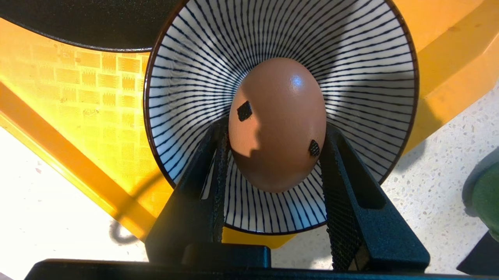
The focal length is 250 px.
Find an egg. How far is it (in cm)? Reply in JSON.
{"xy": [278, 107], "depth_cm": 9.2}
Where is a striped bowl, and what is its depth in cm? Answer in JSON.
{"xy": [345, 37], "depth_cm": 11.8}
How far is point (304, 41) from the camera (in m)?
0.13
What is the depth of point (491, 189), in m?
0.19
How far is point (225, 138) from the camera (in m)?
0.11
